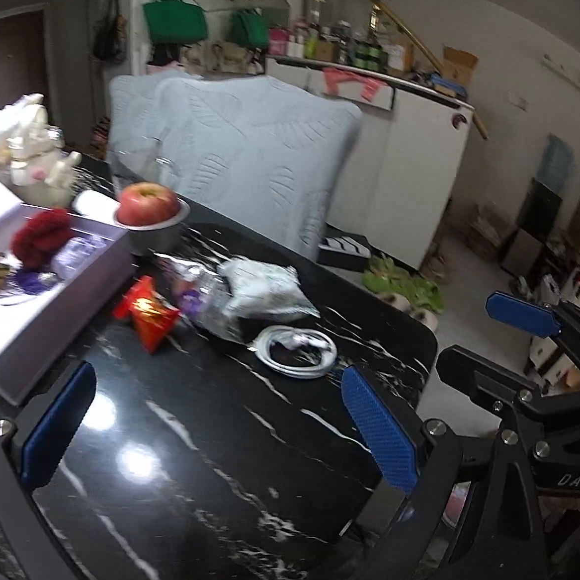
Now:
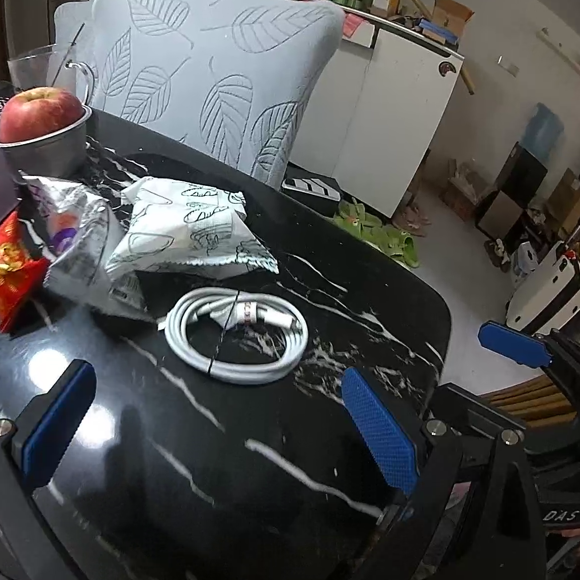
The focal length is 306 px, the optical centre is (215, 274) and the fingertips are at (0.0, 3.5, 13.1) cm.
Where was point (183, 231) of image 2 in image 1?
[269, 295]
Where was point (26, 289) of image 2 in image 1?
[169, 327]
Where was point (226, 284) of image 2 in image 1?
[288, 324]
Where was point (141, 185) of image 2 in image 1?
[236, 265]
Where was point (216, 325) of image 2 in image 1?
[283, 347]
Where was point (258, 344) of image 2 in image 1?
[306, 358]
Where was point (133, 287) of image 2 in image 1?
[236, 325]
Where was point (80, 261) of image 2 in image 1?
[210, 310]
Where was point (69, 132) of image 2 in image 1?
[176, 222]
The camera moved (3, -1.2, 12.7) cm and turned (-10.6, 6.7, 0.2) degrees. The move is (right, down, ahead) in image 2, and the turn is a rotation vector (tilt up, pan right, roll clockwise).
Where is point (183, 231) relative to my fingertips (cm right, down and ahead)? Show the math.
In image 1: (269, 295)
Lens distortion: small
Corrected for the turn = (269, 295) rotated by (10.6, -6.7, -0.2) degrees = (233, 238)
Disparity in x = 233 − 183 = 50 px
Pixels from centre = 233 − 215 = 18 px
Depth = (focal length × move right − pixels from centre × move ahead) / disparity = (306 × 3 − 18 × 12.7) / 50 = (918 − 228.6) / 50 = 689.4 / 50 = 13.8 cm
Right of the camera = (x − centre x) × depth / focal length = (183 − 215) × 13.8 / 306 = -1.4 cm
Down from the camera = (y − centre y) × depth / focal length = (231 − 274) × 13.8 / 306 = -1.9 cm
From the fingertips = (right, down, depth) − fingertips = (-1.4, -1.9, 13.8) − (0.0, 3.5, 13.1) = (-1.4, -5.4, 0.7) cm
Would closing now pinch that exact spot? no
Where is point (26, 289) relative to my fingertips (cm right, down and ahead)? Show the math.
In image 1: (169, 327)
Lens distortion: too large to triangulate
Estimated depth ≈ 14.7 cm
Right of the camera ≈ -10.6 cm
Down from the camera ≈ 0.8 cm
From the fingertips = (right, down, depth) − fingertips = (-10.6, 0.8, 14.7) − (0.0, 3.5, 13.1) = (-10.6, -2.7, 1.6) cm
Would closing now pinch that exact spot? no
